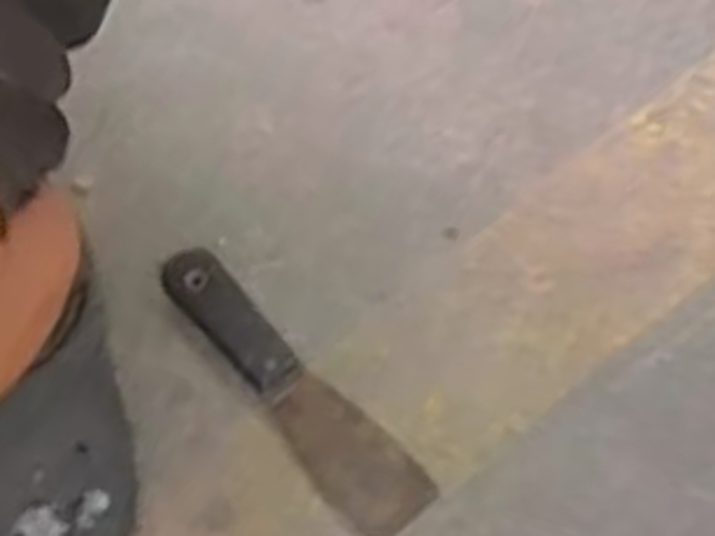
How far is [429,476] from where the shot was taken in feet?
2.406

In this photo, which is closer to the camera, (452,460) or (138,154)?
(452,460)

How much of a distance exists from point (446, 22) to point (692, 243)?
0.680ft

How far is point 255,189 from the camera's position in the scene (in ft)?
2.676

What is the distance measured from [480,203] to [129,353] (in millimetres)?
218

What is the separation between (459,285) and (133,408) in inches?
7.64

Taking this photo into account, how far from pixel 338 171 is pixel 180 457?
7.61 inches

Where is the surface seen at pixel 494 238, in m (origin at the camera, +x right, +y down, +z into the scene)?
(0.079, -0.017, 0.796)

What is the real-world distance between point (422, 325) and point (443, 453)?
7.7 centimetres

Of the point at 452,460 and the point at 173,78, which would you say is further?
the point at 173,78

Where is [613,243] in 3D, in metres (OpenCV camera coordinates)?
(0.148, -0.014, 0.796)

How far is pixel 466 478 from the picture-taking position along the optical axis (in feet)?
2.391

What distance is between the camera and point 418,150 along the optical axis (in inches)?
32.59

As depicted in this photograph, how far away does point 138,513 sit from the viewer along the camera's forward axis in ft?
2.377

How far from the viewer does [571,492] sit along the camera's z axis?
0.722 m

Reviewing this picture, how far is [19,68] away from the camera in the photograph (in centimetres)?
43.5

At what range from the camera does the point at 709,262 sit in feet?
2.587

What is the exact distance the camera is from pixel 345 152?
2.693 ft

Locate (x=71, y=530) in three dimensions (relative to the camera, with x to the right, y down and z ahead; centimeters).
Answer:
(-14.2, 13.0, 68.9)

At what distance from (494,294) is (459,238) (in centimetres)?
3.9

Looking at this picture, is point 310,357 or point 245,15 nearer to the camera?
point 310,357
